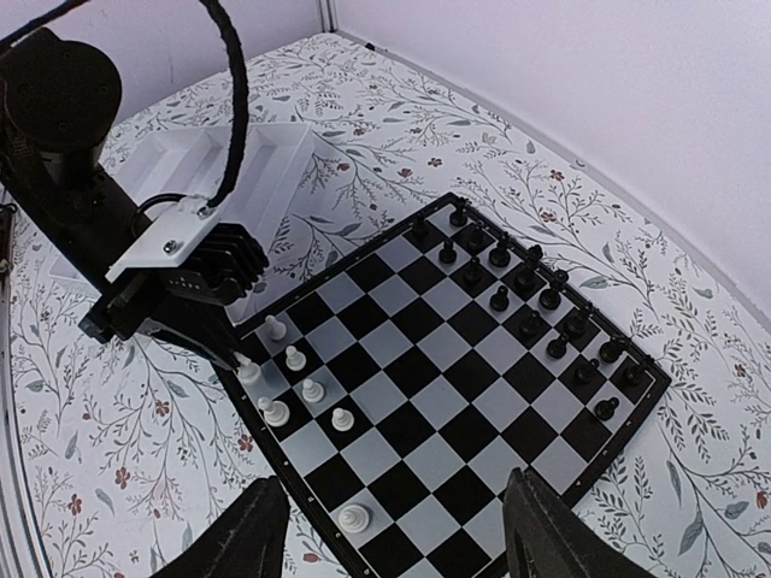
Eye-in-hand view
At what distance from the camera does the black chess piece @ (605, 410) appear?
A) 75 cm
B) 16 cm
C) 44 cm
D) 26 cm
D

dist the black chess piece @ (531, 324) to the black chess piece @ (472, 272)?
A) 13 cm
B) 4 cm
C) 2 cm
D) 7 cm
D

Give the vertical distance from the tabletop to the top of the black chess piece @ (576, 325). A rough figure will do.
4 cm

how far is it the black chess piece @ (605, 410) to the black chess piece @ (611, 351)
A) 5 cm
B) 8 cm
A

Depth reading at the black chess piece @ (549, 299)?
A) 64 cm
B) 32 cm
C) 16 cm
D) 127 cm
B

